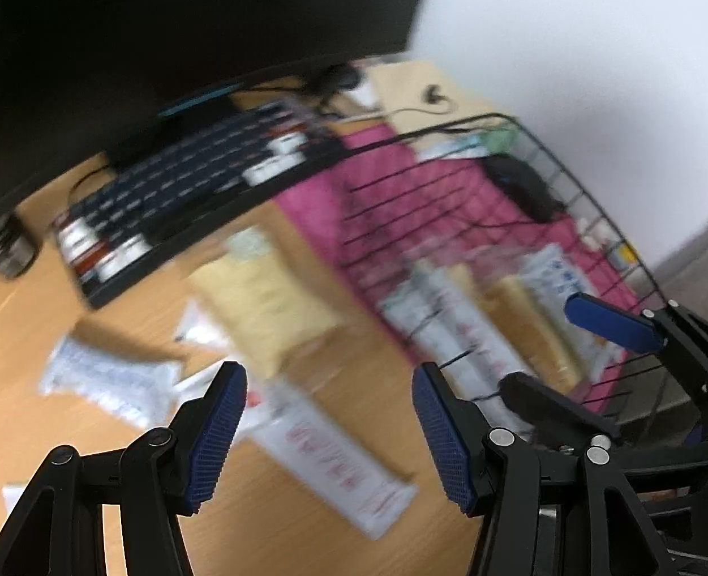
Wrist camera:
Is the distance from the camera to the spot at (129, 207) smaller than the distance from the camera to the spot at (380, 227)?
Yes.

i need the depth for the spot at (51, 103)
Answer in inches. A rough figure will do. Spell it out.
Five inches.

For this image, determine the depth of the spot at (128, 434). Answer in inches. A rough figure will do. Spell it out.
Eight inches.

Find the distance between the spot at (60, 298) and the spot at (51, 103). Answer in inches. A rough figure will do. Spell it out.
Seven inches.

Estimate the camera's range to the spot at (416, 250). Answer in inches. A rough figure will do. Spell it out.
Thirteen inches.

